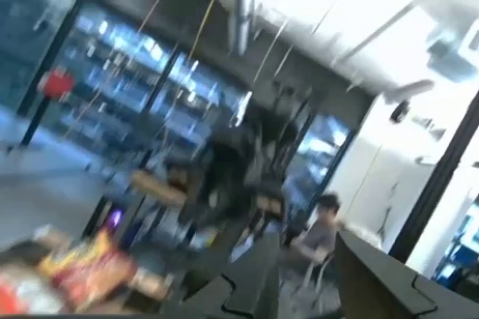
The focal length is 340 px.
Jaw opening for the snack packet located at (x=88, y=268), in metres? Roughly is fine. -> 0.11 m
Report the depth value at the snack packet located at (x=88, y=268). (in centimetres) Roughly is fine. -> 53 cm
